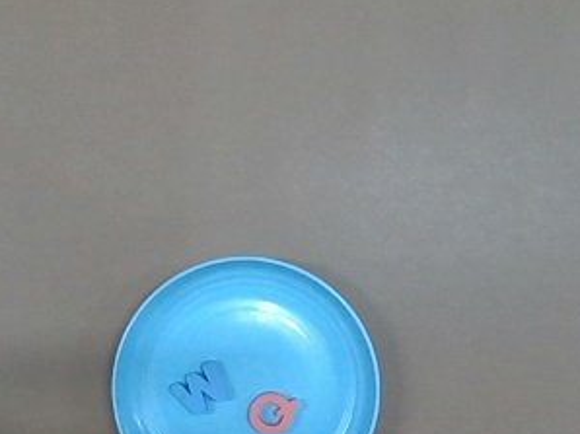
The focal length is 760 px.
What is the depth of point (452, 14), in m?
0.56
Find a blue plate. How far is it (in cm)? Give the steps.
Pixel: (246, 362)
Edges: (113, 390), (378, 390)
Apparent span = 378 - 113 = 265 px
Real span ~ 19.7 cm
Depth = focal length * real span / apparent span = 760 * 19.7 / 265 = 56.5 cm
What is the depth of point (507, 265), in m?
0.57
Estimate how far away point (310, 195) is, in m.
0.57
